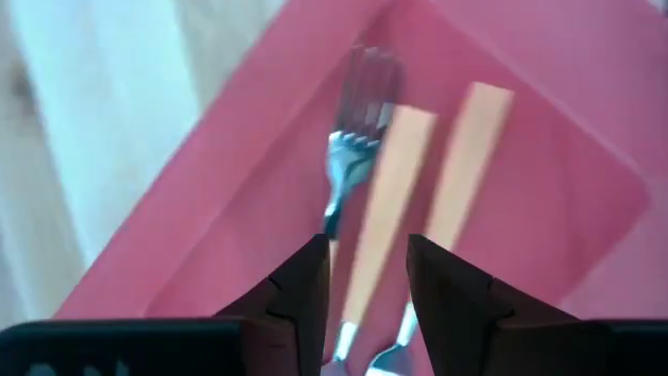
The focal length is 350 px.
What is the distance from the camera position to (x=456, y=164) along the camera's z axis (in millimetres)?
163

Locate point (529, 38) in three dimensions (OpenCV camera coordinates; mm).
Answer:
(94, -72, 164)

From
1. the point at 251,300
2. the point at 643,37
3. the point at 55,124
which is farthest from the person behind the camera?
the point at 55,124

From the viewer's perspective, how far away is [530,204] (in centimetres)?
17.0

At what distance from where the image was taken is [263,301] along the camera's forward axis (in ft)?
0.210

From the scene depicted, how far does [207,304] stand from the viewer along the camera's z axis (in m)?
0.192

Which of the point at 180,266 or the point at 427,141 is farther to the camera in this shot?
the point at 180,266

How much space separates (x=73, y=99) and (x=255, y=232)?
0.407ft

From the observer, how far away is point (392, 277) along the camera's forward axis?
171 millimetres

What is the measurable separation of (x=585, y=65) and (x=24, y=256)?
1.044 ft

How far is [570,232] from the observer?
169 millimetres

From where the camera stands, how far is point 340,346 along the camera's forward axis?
17.5cm

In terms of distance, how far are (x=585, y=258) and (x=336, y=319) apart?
0.422ft

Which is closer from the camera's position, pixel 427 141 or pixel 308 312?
pixel 308 312

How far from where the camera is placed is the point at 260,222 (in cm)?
18.4

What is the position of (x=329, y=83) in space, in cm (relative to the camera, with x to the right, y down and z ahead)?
(-0.2, -5.3, 17.4)

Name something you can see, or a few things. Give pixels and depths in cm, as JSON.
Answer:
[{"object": "orange fork handle", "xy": [381, 208], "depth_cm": 16.8}]

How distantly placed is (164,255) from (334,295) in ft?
0.321
